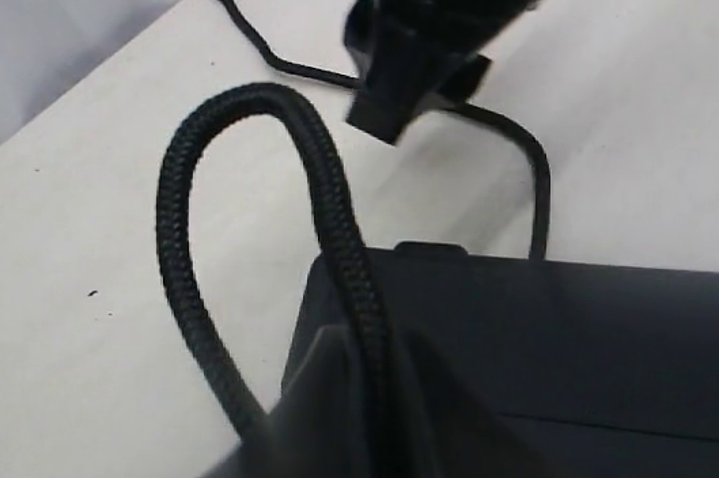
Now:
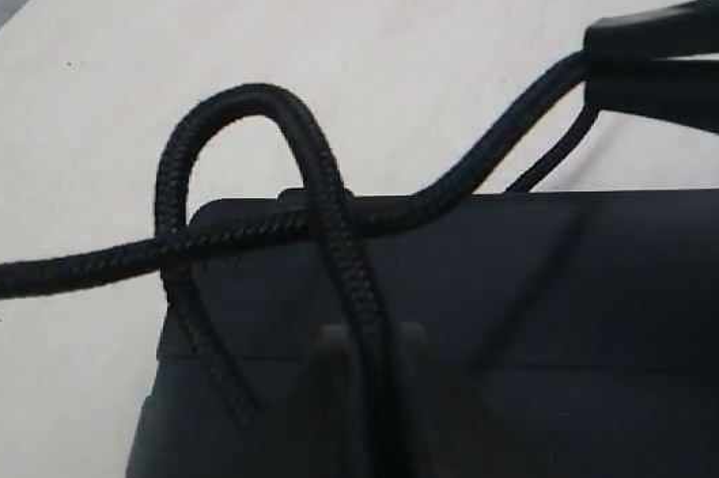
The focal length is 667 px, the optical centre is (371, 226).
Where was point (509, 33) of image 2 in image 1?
[609, 102]
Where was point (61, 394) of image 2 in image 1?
[166, 390]
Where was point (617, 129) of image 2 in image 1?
[712, 206]
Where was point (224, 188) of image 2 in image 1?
hidden
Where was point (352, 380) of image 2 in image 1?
on the gripper
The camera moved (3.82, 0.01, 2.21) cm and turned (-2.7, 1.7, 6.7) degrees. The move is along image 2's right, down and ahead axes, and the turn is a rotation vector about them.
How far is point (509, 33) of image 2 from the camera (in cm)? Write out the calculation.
Match in image 1: (609, 102)
Lens distortion: small
With the camera's turn undone = (609, 102) rotated by (2.7, -1.7, -6.7) degrees = (572, 45)
Parallax in x = 572 - 509 = 63 px
Pixels from centre = 572 - 371 = 201 px
Depth = (focal length * move right - pixels from centre * move ahead) / parallax = (667 * 3.82 - 201 * 2.21) / 63 = (2547.94 - 444.21) / 63 = 2103.73 / 63 = 33.4 cm
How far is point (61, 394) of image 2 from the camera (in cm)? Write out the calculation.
Match in image 1: (166, 390)
Lens distortion: small
With the camera's turn undone = (166, 390) rotated by (2.7, -1.7, -6.7) degrees = (165, 382)
Parallax in x = 165 - 61 = 104 px
Pixels from centre = 165 - 371 = -206 px
Depth = (focal length * move right - pixels from centre * move ahead) / parallax = (667 * 3.82 - (-206) * 2.21) / 104 = (2547.94 - (-455.26)) / 104 = 3003.2 / 104 = 28.9 cm
